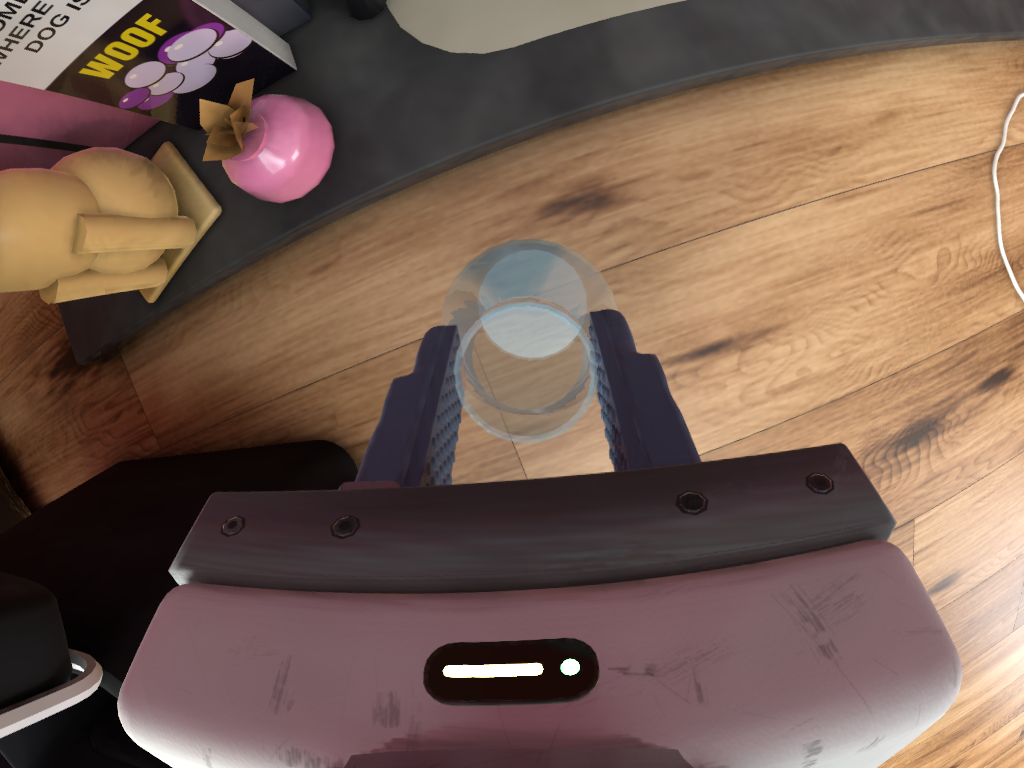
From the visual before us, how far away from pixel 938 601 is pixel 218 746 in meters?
0.808

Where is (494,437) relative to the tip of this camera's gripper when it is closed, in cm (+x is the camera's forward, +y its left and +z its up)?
(30.7, 2.0, -6.0)

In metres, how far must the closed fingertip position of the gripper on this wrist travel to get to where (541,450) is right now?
0.317

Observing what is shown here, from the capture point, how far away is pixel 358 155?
1.239ft

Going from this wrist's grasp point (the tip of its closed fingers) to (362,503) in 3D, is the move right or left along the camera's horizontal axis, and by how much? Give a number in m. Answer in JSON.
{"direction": "left", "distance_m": 0.028}

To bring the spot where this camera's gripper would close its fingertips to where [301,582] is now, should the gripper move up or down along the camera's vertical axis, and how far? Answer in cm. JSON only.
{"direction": "down", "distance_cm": 3.9}

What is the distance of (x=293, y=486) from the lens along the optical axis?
38.0 centimetres

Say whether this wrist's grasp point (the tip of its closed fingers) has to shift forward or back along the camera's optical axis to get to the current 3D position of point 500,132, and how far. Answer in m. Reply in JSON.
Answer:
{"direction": "forward", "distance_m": 0.206}

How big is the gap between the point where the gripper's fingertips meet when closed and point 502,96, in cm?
28.9

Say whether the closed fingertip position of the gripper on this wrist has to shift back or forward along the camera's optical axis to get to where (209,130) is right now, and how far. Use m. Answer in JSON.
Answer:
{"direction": "forward", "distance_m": 0.093}

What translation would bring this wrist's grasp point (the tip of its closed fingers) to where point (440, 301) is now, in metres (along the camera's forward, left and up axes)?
(0.280, 0.066, 0.059)

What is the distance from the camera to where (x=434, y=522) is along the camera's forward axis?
72 millimetres

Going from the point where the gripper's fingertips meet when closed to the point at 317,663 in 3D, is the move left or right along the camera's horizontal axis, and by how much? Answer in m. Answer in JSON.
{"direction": "left", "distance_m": 0.027}

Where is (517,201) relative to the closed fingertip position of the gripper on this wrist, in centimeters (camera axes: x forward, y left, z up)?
(25.6, 0.0, 14.0)

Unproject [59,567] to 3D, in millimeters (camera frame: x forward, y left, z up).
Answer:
(251, 314, -127)

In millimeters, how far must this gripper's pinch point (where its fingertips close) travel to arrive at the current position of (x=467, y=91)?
295

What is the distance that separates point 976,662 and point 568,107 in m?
1.006

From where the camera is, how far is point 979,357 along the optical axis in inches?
16.67

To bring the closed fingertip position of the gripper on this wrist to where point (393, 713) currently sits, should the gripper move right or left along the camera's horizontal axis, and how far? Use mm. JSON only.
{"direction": "left", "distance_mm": 17}

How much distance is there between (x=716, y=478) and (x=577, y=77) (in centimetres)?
37.9
